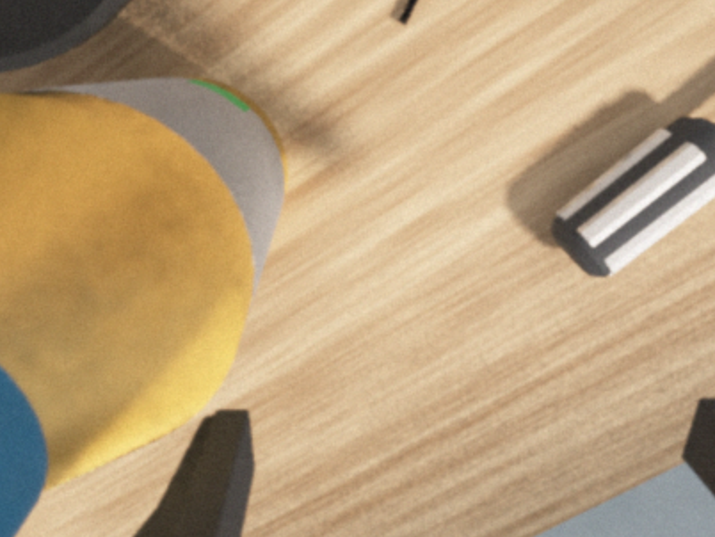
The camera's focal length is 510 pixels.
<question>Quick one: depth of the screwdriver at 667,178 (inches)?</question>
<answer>About 5.8 inches.</answer>
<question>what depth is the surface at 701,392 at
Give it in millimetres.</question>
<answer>About 208 millimetres.</answer>
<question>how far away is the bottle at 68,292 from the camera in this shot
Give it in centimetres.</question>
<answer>About 5.4 centimetres.</answer>
